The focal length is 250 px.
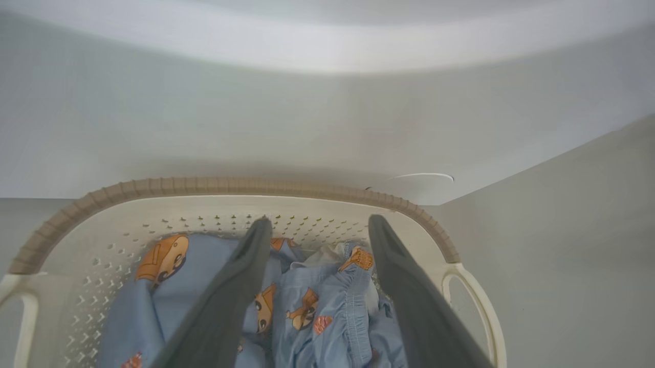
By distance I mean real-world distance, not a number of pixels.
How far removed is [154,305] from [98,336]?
0.118 ft

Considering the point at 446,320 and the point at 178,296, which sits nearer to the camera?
the point at 446,320

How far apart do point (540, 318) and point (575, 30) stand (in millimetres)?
451

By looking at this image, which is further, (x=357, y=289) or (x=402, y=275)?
(x=357, y=289)

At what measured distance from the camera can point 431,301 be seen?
6.3cm

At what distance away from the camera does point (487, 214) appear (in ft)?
1.33

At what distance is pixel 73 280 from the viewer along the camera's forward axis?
13.5 cm

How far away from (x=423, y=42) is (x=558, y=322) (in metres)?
0.51

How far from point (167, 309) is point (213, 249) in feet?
0.16

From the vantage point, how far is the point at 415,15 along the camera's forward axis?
84 mm

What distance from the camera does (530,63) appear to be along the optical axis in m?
0.10

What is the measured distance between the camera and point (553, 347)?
0.36 meters

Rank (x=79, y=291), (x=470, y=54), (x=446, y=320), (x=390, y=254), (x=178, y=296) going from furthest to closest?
1. (x=178, y=296)
2. (x=79, y=291)
3. (x=470, y=54)
4. (x=390, y=254)
5. (x=446, y=320)

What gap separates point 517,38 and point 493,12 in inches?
0.77

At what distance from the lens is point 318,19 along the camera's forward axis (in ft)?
0.27

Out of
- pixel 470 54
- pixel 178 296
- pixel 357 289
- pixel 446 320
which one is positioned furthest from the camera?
pixel 357 289

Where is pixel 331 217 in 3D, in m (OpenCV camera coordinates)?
(0.005, 0.030, 0.206)

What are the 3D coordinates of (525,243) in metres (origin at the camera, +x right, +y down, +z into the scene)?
(0.332, 0.104, 0.411)

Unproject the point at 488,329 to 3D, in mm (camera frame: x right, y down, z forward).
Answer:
(115, 105, 173)

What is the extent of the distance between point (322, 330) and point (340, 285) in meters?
0.04

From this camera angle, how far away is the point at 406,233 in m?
0.21

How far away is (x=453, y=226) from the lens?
0.38 metres
